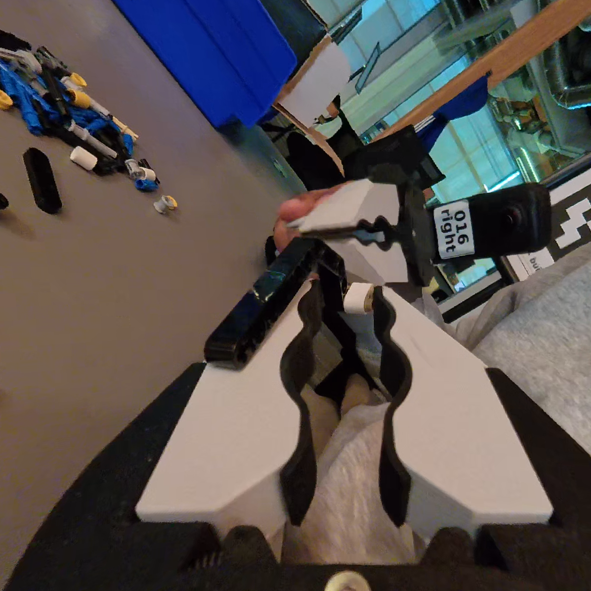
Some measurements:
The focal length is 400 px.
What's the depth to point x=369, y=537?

approx. 18 centimetres

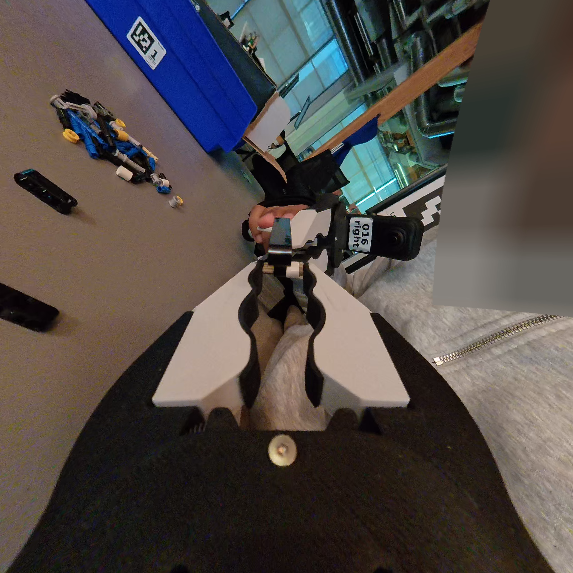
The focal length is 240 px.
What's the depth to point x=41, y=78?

approx. 17 centimetres

